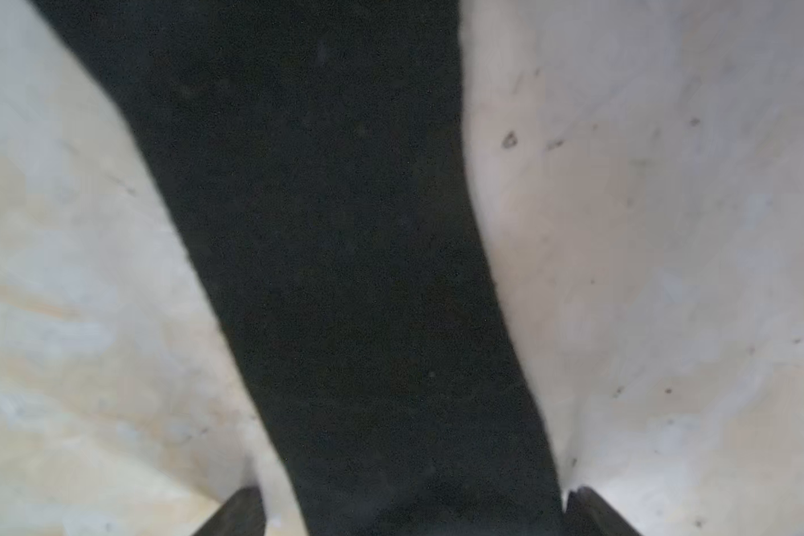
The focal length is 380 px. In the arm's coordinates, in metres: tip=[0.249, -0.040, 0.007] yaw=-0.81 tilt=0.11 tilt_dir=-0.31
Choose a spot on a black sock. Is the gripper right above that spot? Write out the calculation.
Black sock: pixel (347, 276)
Where the gripper would land: (404, 499)
Error right in the picture ~ -0.011 m
Error up in the picture ~ 0.057 m
Picture right, in the arm's axes = (cos(yaw), sin(yaw)) = (cos(-0.81), sin(-0.81)) = (0.689, -0.724)
Picture up, in the arm's axes = (-sin(yaw), cos(yaw)) = (0.724, 0.689)
Move = error right * picture right + error up * picture up = -0.011 * (0.689, -0.724) + 0.057 * (0.724, 0.689) = (0.034, 0.047) m
New position = tip + move = (0.249, -0.040) + (0.034, 0.047) = (0.283, 0.007) m
Length of the move = sqrt(0.034**2 + 0.047**2) = 0.058 m
Lined up (within 0.02 m)? 0.058 >= 0.02, so no
